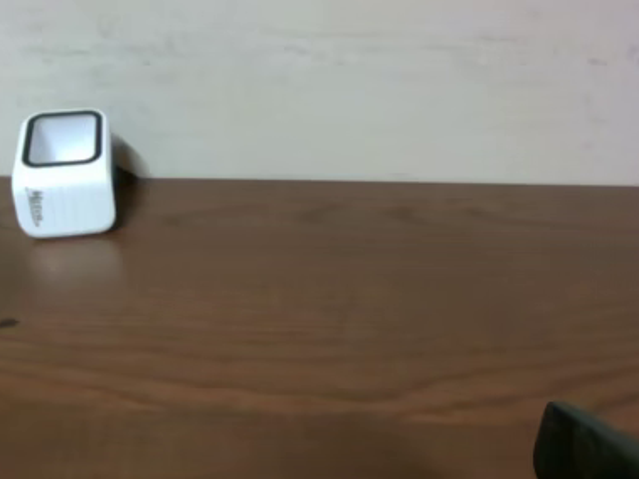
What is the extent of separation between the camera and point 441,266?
46.8cm

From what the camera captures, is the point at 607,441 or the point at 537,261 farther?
the point at 537,261

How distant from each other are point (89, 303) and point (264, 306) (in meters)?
0.134

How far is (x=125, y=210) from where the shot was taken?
53.7 cm

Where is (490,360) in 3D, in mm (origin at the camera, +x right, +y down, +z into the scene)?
(110, 79, 369)

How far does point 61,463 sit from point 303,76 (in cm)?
42.5

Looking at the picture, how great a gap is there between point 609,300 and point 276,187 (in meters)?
0.328

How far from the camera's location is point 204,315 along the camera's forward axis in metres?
0.392

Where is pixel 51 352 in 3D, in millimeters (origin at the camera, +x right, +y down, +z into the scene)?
(-181, 76, 347)

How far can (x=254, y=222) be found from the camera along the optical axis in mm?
526

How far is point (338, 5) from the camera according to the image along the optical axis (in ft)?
1.749

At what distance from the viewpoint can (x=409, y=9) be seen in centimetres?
53.7

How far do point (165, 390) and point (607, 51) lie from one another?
1.690 feet

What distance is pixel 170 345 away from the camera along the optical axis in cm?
36.2

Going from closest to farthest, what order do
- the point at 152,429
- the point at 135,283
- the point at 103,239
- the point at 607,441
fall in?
the point at 607,441, the point at 152,429, the point at 135,283, the point at 103,239

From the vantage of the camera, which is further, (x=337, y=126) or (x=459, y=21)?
(x=337, y=126)

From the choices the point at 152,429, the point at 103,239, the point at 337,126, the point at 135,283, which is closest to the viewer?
the point at 152,429

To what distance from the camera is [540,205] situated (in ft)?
1.902

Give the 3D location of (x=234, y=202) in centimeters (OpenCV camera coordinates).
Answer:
(-8.9, -3.8, 56.2)

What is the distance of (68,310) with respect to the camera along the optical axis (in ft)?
1.275

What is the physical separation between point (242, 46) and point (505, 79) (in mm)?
263

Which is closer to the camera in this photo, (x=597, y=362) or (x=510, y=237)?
(x=597, y=362)

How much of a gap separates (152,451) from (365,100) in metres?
0.414
